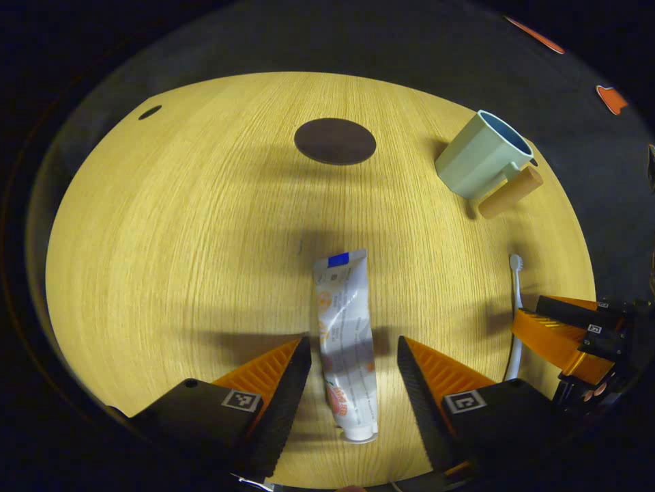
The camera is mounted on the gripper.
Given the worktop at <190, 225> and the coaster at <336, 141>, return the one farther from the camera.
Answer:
The coaster is the more distant one.
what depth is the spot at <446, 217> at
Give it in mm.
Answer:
Around 172 mm.
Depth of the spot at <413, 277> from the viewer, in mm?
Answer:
It's about 149 mm away.
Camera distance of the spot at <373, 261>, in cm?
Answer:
Maybe 15.0 cm.
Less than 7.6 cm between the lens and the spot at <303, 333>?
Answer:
No.
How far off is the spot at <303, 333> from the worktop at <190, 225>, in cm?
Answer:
~12.1 cm
